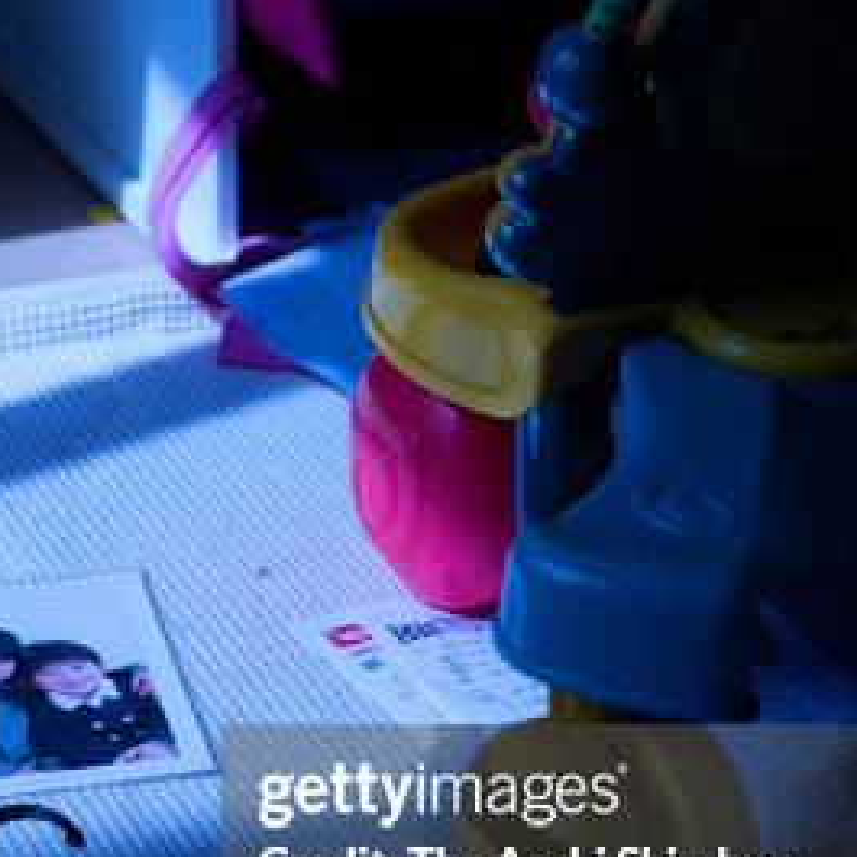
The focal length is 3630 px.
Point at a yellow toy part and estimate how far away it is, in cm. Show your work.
Position in the image: (477, 308)
Edges: (379, 244), (583, 376)
Size in the image = √((583 − 379)² + (376 − 244)²) = 243 px
True size ≈ 12.8 cm
Distance from the camera = focal length × true size / size in the image = 3630 × 12.8 / 243 = 191.2 cm
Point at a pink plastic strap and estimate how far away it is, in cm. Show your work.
Position in the image: (189, 163)
Edges: (192, 292), (221, 72)
Size in the image = √((221 − 192)² + (292 − 72)²) = 222 px
True size ≈ 14.7 cm
Distance from the camera = focal length × true size / size in the image = 3630 × 14.7 / 222 = 240.4 cm
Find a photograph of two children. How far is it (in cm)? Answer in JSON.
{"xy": [37, 687], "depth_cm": 200.6}
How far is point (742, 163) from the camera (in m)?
1.81
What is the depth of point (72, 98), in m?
2.71
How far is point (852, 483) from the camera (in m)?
1.83
